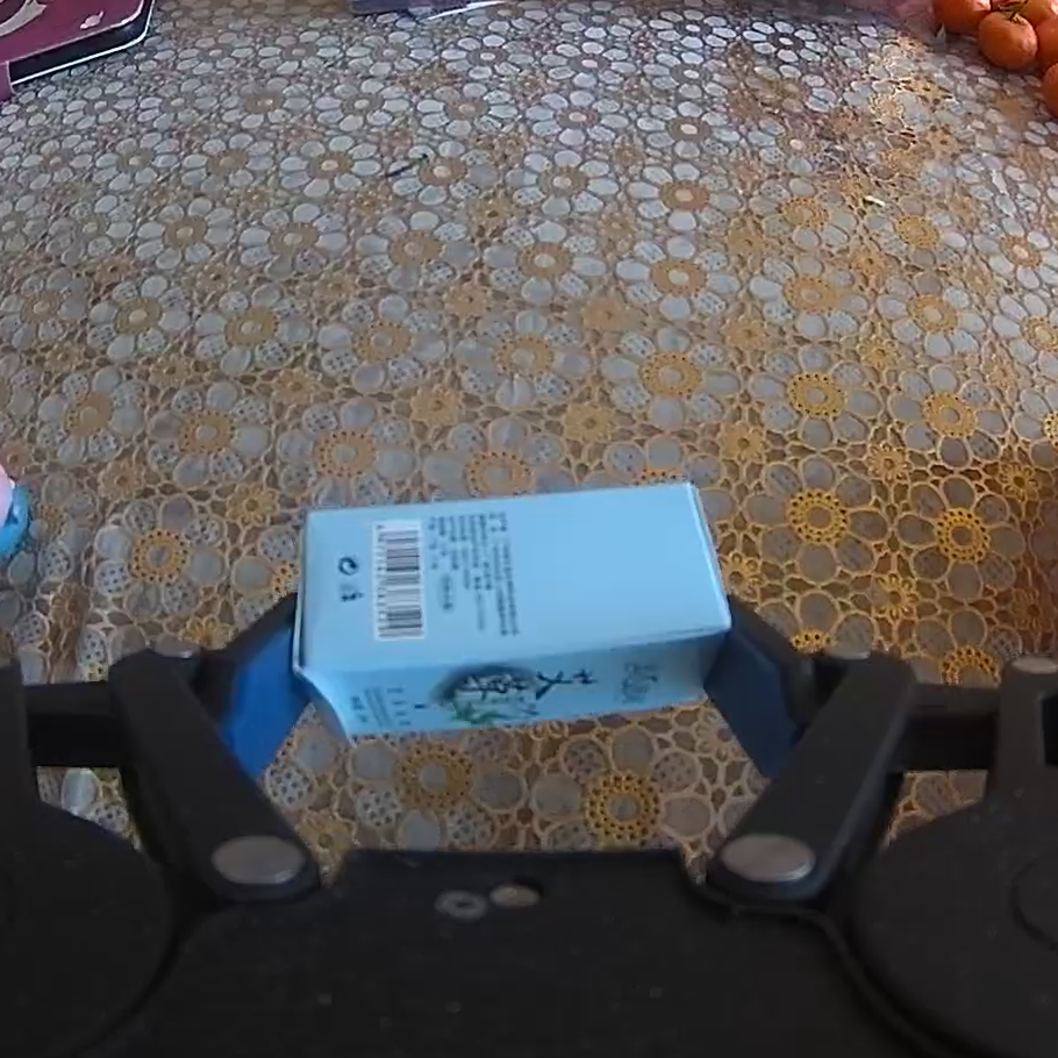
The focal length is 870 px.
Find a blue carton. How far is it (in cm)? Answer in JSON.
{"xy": [578, 602], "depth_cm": 12.4}
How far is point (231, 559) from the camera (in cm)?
24.8
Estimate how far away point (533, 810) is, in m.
0.205
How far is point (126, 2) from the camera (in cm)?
42.2
